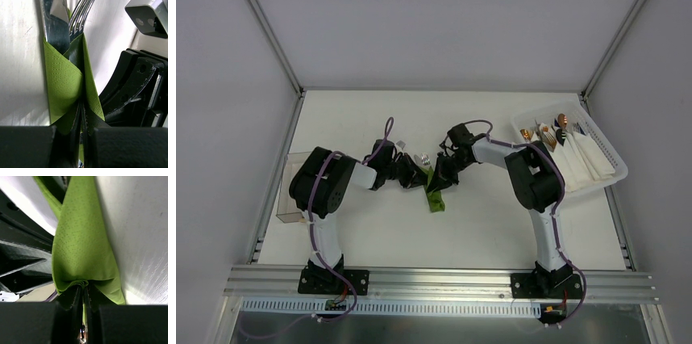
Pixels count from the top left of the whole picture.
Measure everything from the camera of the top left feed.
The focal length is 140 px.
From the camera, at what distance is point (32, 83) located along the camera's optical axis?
0.093m

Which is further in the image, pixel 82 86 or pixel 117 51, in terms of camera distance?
pixel 117 51

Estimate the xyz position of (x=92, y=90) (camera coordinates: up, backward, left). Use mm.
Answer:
(-6, -126, -7)

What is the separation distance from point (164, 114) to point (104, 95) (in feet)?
0.215

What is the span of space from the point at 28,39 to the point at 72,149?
0.199ft

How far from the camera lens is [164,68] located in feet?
0.435

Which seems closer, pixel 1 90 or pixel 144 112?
pixel 1 90

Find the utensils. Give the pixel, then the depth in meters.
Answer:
[56, 24], 0.089 meters

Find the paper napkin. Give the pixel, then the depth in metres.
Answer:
(62, 82), 0.110 metres

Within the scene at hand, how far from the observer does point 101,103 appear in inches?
6.38

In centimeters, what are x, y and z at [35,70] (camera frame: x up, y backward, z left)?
(0.9, -9.0, 3.3)

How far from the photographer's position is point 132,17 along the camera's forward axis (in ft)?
0.491

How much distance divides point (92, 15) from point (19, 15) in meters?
0.085

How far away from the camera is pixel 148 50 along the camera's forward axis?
0.535ft

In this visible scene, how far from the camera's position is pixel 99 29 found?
0.167 meters

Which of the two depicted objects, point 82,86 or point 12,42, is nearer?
point 12,42

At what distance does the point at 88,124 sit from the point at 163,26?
0.117 metres

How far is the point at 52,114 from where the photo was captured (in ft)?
0.434

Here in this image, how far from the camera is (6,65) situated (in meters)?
0.069
